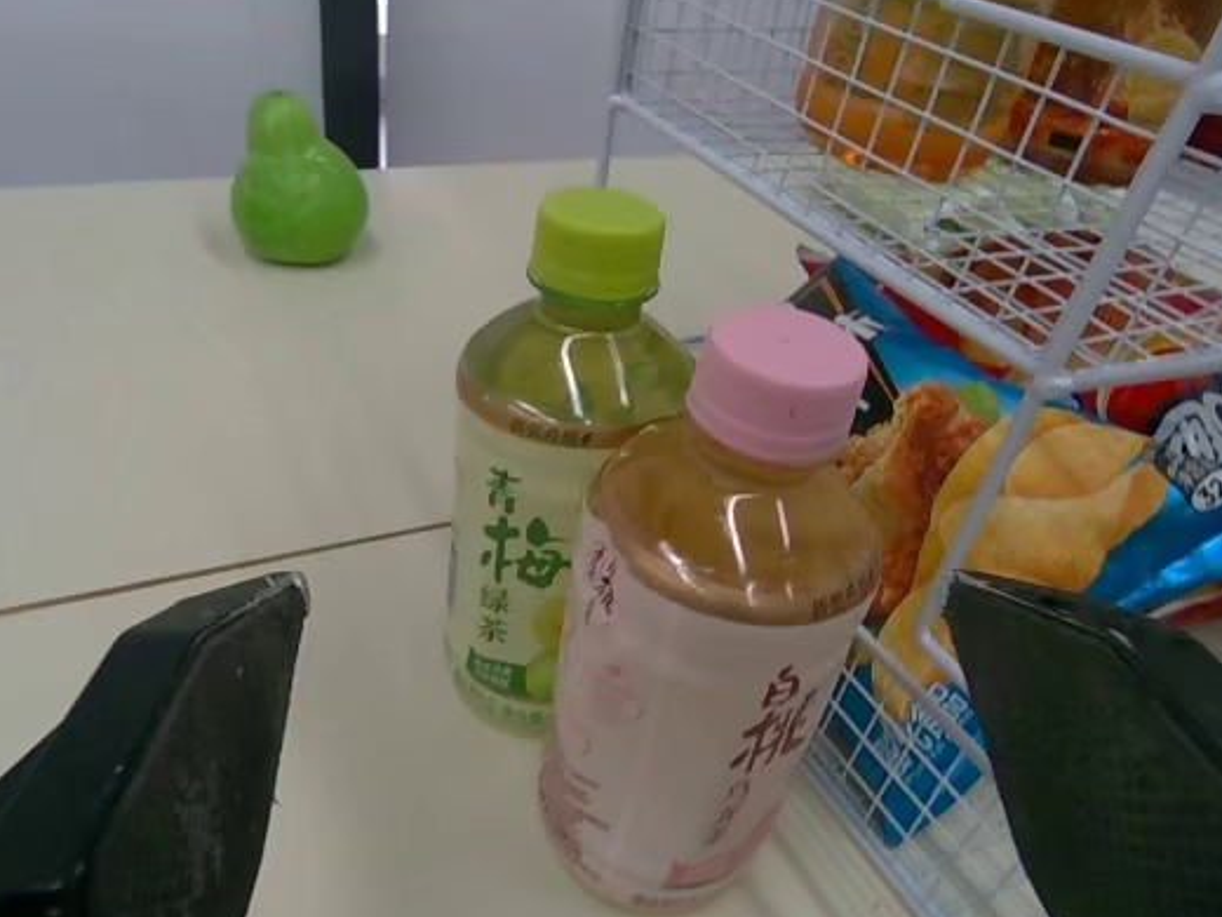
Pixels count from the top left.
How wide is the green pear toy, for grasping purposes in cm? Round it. about 7 centimetres
